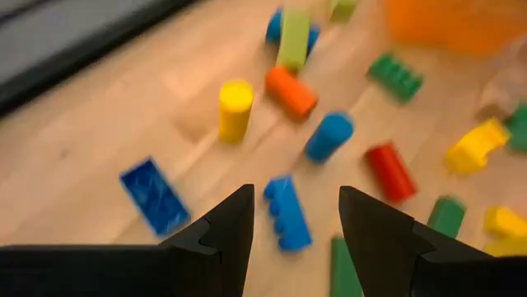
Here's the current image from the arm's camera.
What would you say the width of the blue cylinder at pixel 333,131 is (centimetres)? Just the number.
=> 2.6
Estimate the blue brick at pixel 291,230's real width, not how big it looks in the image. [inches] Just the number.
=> 1.0
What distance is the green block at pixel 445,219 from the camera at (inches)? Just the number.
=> 10.6
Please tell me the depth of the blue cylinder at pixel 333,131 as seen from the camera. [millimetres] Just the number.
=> 234
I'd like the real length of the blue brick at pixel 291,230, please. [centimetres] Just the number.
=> 6.4
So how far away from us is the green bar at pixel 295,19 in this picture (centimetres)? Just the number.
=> 29.0
